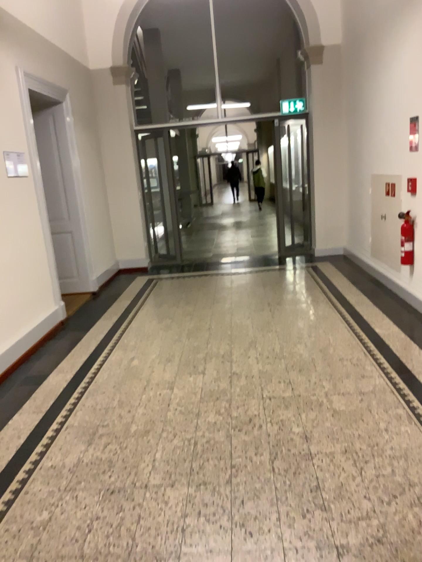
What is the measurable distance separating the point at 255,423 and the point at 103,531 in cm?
104

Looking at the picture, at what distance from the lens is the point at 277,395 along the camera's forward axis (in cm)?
300

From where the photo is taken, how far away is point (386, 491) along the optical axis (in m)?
2.05

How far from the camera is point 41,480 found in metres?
2.35

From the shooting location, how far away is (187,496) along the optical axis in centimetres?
214

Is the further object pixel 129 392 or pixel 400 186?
pixel 400 186

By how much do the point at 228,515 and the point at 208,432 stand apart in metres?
0.69

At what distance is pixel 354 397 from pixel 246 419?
686 millimetres

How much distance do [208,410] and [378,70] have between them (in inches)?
156

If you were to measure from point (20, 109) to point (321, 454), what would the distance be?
3802mm

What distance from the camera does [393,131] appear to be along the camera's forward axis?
4723mm

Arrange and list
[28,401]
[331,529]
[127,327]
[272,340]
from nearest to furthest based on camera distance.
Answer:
[331,529], [28,401], [272,340], [127,327]

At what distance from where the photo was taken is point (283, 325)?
4379mm

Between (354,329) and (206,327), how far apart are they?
1.35 m

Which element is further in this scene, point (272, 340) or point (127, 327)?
point (127, 327)

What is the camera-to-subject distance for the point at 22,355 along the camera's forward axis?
13.2 ft

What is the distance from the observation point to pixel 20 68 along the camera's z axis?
172 inches

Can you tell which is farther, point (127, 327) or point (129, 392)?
point (127, 327)

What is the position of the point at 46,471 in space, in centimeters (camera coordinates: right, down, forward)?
(-84, 101, 242)

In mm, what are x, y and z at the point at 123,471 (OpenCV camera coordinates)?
(-436, 990, 2367)

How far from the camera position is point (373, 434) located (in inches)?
97.4

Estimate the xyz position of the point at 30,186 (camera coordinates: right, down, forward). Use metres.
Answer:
(-1.62, -0.80, 4.28)

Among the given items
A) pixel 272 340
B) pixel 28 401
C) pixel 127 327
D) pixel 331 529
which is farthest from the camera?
pixel 127 327
